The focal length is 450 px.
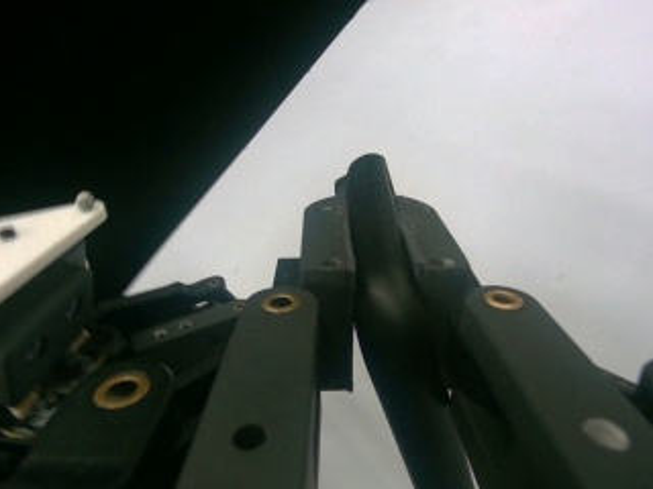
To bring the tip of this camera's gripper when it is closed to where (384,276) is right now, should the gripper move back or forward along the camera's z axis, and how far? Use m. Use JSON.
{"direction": "back", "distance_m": 0.024}

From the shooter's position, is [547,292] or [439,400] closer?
[439,400]

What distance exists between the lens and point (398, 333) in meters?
0.082

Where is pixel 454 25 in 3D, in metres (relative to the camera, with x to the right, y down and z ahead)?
(0.122, -0.209, 0.419)

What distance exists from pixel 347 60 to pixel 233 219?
0.727ft

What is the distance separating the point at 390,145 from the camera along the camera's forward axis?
14.97 inches

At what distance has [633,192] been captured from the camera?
0.238 metres

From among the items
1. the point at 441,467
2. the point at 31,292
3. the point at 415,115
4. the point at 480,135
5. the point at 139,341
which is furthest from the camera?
the point at 415,115

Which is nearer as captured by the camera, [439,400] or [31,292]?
[439,400]

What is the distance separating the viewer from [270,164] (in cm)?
47.9

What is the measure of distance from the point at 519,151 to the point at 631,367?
6.15 inches

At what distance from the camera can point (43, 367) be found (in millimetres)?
150

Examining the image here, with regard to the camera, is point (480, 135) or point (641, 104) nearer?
point (641, 104)

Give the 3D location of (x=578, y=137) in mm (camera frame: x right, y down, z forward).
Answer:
(160, -68, 277)

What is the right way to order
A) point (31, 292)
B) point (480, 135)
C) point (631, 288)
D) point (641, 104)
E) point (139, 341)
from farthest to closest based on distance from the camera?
point (480, 135), point (641, 104), point (631, 288), point (139, 341), point (31, 292)

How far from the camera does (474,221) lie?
11.39 inches

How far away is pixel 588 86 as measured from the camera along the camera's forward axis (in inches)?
11.50

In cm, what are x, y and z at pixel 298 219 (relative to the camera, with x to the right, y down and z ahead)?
(-2.5, -2.3, 40.2)

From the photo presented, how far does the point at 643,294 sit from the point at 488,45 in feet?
0.835

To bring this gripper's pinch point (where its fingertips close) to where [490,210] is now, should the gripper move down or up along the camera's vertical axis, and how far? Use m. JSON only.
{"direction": "up", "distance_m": 0.028}

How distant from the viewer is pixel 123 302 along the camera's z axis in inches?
7.38

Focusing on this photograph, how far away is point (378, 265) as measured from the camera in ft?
0.297

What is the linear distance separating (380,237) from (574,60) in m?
0.300

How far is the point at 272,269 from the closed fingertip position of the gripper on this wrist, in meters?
0.279

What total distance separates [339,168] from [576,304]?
0.236m

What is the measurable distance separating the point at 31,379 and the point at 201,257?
32.2cm

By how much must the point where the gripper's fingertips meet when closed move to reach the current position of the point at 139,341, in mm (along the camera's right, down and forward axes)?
(-84, 32, 63)
